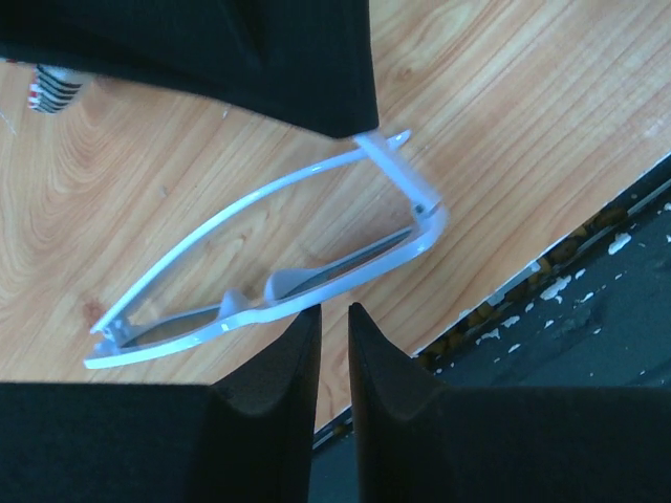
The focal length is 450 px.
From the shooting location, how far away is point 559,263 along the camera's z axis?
14.8 cm

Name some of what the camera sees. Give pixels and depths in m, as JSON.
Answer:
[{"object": "sunglasses", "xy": [154, 347], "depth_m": 0.198}]

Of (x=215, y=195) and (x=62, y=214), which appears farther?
(x=62, y=214)

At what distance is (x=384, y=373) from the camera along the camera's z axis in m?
0.088

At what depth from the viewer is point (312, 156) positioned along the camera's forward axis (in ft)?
0.551

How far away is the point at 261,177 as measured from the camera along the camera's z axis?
17.7cm

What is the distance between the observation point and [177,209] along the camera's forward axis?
19.4cm

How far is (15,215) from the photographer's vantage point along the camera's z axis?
0.230 metres

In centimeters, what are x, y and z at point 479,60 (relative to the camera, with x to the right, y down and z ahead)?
(4.5, -6.0, 14.2)

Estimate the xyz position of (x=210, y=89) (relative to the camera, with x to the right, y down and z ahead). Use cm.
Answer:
(-2.6, -3.3, 9.2)

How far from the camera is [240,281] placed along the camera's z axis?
192mm

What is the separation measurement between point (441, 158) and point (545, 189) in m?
0.034

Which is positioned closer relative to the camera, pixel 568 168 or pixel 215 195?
pixel 568 168

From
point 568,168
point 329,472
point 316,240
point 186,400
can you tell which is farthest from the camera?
point 329,472

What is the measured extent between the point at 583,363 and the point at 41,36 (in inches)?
6.65

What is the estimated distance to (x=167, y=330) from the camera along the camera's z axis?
212mm

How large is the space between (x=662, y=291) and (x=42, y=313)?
10.97 inches
